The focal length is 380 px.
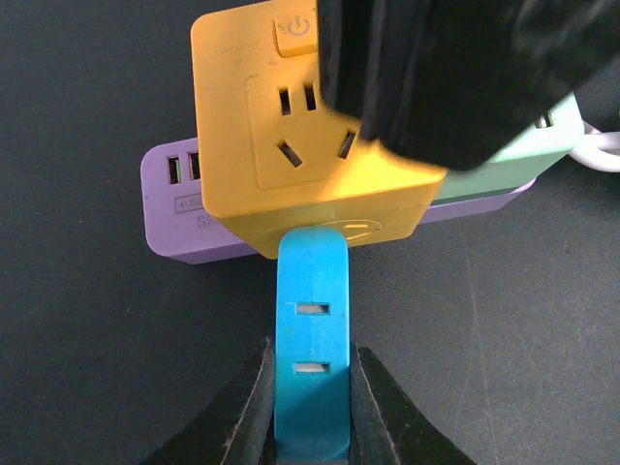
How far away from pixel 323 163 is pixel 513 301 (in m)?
0.123

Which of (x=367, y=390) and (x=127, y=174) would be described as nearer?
(x=367, y=390)

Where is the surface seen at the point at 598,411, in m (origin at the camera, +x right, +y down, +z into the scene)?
(0.116, 0.071, 0.152)

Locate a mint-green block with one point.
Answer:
(513,160)

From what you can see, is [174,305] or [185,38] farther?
[185,38]

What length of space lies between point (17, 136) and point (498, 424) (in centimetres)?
27.9

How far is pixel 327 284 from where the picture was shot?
8.4cm

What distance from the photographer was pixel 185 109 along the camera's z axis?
0.200 meters

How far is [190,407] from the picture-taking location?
170 millimetres

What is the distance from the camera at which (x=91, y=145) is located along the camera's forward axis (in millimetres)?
202

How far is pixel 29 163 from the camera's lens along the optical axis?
20.4 centimetres

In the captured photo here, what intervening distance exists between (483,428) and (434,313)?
50 mm

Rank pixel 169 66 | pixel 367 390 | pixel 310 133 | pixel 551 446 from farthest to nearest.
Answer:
pixel 169 66 > pixel 551 446 > pixel 310 133 > pixel 367 390

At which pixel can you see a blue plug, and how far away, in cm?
(310, 339), 8.1 cm

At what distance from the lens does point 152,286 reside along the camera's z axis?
0.183 meters

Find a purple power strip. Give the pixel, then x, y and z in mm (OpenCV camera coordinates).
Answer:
[179, 207], at (-53, -11, 154)

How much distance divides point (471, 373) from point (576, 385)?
4.2 cm

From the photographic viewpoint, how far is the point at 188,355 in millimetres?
174

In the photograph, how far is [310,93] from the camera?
0.308 feet

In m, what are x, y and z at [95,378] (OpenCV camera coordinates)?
(-0.101, 0.067, 0.177)

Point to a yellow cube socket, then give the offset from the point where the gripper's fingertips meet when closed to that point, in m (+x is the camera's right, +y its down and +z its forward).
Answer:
(292,145), offset (-0.005, -0.054, -0.007)
